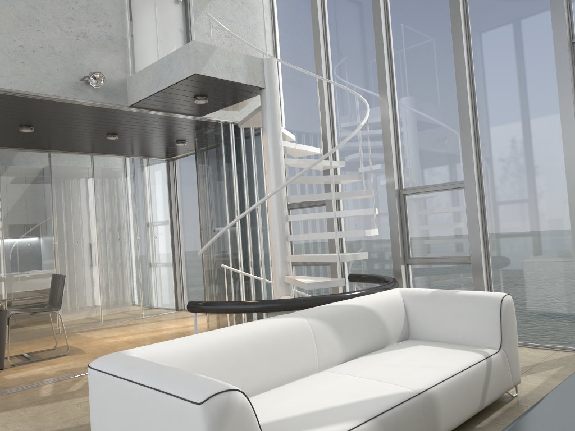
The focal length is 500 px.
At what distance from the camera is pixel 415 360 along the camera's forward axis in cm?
304

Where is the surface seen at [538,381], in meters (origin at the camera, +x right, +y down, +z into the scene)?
(1.85, 1.22, 3.66)

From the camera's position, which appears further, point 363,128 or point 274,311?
point 363,128

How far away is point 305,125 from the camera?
21.7ft

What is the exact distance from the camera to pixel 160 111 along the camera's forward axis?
5.59 meters

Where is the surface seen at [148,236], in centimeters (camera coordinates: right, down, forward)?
(-234, 36, 840)

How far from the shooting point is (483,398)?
117 inches

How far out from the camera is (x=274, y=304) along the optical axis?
391cm

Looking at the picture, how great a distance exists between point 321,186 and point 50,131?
344 centimetres

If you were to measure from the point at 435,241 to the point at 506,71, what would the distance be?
1817 mm

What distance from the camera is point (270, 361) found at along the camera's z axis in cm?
273

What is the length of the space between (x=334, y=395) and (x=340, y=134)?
13.7 feet

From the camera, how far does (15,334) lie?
689 centimetres

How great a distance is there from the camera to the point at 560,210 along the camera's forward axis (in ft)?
14.6

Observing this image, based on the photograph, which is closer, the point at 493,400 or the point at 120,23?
the point at 493,400

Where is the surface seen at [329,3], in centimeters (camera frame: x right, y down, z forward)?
(53, -267, 626)

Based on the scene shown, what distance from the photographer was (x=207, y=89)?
4928 mm

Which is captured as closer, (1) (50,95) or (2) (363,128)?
(1) (50,95)

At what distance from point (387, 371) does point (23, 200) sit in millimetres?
6154

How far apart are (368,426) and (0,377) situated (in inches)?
168

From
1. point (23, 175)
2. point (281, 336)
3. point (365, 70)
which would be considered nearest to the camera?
point (281, 336)

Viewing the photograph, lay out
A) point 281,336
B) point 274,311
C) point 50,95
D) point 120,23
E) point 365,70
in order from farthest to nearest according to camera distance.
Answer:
point 365,70, point 120,23, point 50,95, point 274,311, point 281,336

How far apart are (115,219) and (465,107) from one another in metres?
5.61
